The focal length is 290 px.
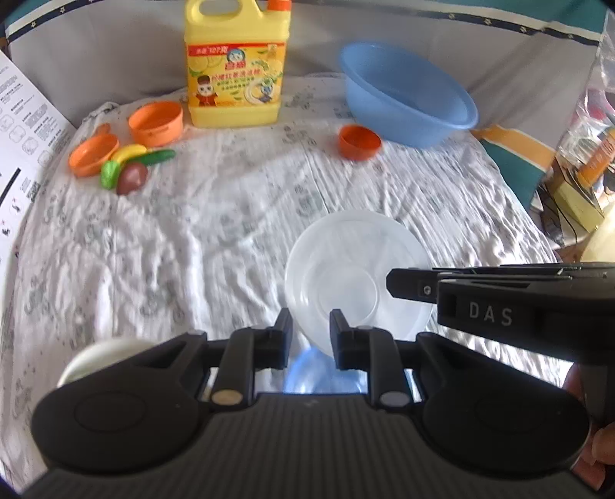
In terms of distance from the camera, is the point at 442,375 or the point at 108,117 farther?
the point at 108,117

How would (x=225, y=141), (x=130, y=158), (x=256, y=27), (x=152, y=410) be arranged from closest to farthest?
(x=152, y=410) < (x=256, y=27) < (x=130, y=158) < (x=225, y=141)

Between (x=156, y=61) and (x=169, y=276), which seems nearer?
(x=169, y=276)

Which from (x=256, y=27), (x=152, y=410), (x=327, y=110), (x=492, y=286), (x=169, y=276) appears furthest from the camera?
(x=327, y=110)

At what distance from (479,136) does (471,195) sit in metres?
0.31

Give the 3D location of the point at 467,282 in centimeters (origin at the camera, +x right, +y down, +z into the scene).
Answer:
(6.1, 1.4, 9.8)

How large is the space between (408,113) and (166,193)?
35.0 centimetres

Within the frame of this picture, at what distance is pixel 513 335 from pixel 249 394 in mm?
82

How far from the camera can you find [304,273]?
0.15 m

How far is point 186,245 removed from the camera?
29.3cm

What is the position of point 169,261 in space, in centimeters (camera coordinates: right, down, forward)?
(-15.0, 1.7, 28.0)

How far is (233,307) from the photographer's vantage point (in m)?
0.27

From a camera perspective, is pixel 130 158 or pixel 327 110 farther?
pixel 327 110

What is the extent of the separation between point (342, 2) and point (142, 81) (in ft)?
1.39

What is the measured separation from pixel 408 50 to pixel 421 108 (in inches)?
5.42

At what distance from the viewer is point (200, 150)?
14.90 inches

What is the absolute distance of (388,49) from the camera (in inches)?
18.64

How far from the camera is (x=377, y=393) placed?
6.2 centimetres

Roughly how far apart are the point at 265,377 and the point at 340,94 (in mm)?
495

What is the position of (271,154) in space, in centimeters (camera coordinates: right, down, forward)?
(-5.5, -13.1, 39.2)

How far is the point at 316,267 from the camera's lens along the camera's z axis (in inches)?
6.08

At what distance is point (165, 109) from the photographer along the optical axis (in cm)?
39.5

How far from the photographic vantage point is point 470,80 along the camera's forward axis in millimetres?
513
